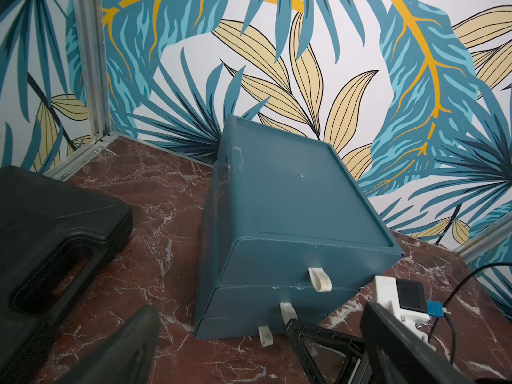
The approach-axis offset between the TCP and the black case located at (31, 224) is 6 in.
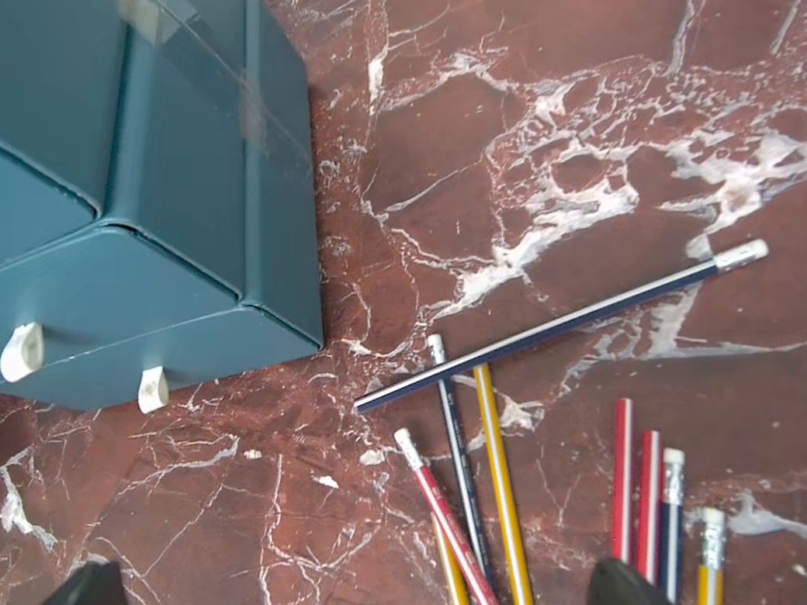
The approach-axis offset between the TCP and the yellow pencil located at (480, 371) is 6 in.
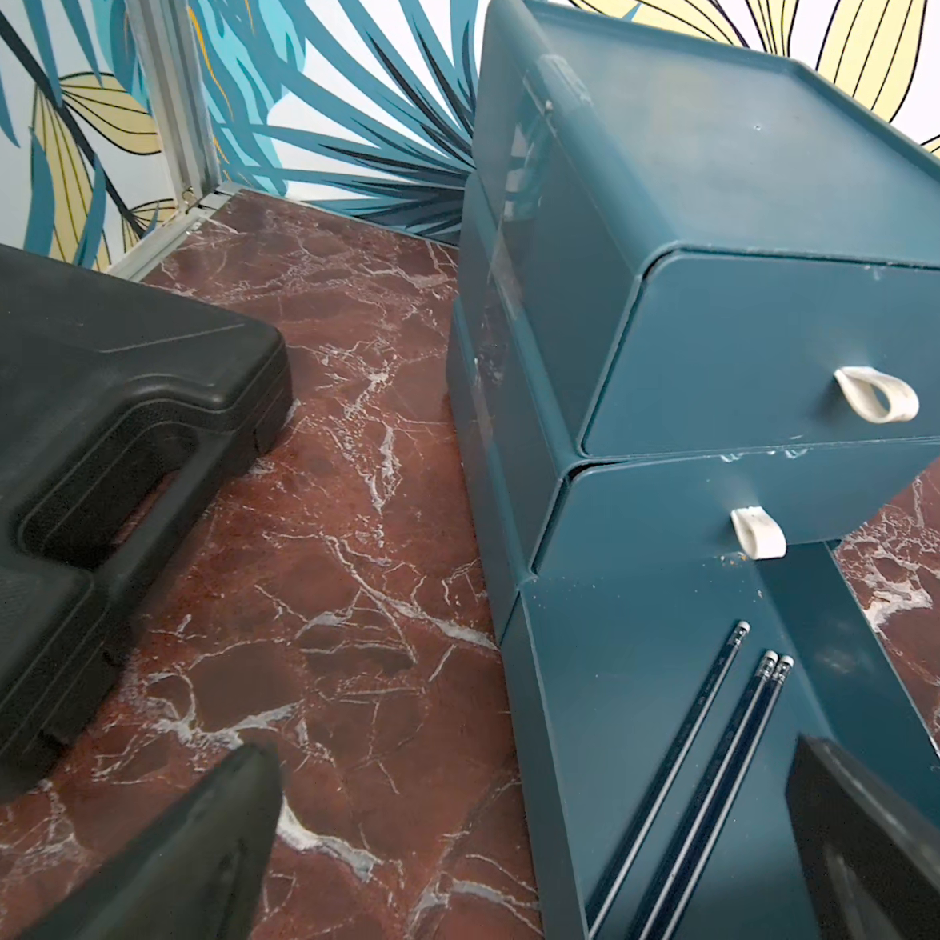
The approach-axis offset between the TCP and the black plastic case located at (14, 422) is 6 in.
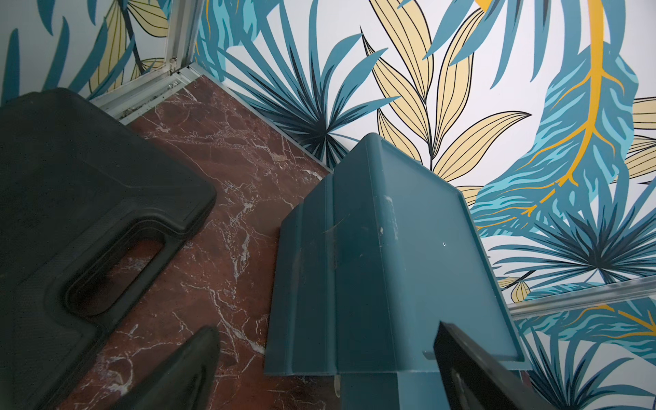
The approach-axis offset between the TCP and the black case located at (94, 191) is 5 in.
